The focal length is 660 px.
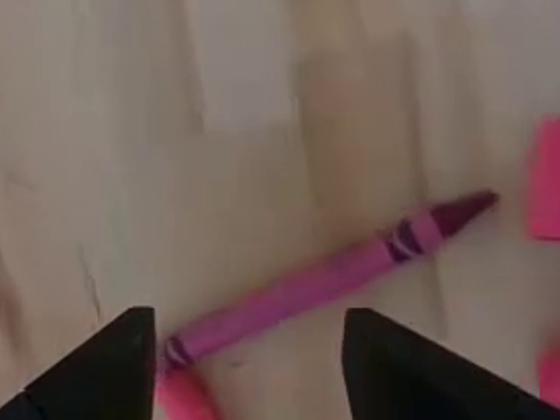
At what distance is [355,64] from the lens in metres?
0.147

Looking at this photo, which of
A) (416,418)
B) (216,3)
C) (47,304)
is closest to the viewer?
(416,418)

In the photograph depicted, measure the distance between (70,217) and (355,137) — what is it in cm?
7.5

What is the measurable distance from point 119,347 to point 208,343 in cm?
7.8

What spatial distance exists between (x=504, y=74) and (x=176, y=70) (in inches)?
2.82

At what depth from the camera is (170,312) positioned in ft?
0.541

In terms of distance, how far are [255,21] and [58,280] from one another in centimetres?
8.4

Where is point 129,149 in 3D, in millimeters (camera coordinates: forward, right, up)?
(160, -38, 15)

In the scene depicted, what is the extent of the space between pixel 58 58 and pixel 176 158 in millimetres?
40

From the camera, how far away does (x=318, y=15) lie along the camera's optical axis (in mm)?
147

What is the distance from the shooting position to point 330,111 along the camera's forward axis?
0.149 m

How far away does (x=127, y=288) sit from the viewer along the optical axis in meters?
0.166

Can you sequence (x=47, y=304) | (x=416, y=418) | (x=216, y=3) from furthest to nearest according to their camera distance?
(x=47, y=304) → (x=216, y=3) → (x=416, y=418)

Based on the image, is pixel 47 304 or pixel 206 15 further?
pixel 47 304

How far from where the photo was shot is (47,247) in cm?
16.9

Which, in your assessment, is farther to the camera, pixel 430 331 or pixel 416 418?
pixel 430 331

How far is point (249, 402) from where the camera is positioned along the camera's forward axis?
16.4cm

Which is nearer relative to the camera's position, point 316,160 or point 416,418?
point 416,418

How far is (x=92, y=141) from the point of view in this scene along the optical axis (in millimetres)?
162

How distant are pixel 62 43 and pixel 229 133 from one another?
0.159 ft

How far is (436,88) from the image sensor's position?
14.4cm

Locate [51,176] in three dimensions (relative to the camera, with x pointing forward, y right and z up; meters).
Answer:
(0.166, -0.059, 0.009)

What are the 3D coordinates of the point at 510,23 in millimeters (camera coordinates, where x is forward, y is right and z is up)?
(140, 46, 38)
